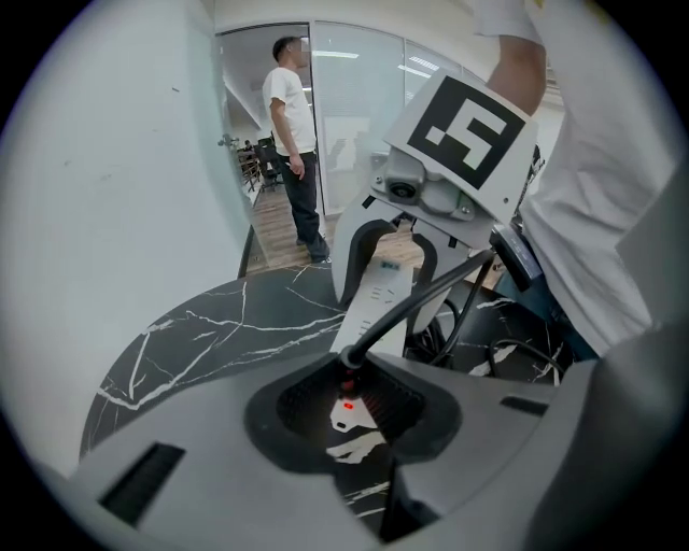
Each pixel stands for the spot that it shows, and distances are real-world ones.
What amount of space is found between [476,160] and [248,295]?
0.27m

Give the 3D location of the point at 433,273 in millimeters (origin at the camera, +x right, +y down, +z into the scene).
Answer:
(70, -1, 121)

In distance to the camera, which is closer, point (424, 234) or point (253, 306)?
point (424, 234)

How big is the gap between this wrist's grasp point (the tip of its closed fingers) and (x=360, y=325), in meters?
0.03

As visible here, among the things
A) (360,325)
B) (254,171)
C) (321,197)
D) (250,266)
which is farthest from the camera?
(254,171)

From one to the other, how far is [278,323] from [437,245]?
0.18 metres

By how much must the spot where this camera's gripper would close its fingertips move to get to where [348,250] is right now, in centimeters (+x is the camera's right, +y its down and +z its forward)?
(-0.6, -7.7, 3.8)

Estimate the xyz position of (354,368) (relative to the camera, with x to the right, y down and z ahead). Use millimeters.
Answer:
(5, 56, 90)

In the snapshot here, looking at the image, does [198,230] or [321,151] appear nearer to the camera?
[198,230]

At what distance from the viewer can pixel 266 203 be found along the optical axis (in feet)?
8.79

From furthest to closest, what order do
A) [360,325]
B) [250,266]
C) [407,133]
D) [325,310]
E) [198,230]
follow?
1. [250,266]
2. [198,230]
3. [325,310]
4. [360,325]
5. [407,133]

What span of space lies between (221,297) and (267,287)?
7.4cm

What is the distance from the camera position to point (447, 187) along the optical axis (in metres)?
0.09

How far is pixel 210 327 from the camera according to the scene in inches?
6.44

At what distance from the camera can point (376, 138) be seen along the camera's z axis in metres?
1.63

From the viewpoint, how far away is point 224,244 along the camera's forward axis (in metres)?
1.06

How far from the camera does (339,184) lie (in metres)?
1.94

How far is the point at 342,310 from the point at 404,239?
1.58m

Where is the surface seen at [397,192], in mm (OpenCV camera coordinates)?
(35, -57, 101)

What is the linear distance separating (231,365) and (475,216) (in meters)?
0.25

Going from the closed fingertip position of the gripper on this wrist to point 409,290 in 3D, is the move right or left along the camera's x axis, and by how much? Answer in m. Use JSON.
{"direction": "right", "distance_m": 0.059}

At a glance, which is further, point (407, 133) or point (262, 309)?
point (262, 309)

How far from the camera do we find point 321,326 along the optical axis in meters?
0.17

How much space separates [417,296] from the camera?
0.08 metres

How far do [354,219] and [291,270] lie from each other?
0.463 feet

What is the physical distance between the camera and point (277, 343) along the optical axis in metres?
0.15

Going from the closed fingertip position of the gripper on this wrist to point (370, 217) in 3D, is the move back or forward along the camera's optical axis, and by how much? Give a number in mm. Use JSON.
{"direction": "forward", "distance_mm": 22}
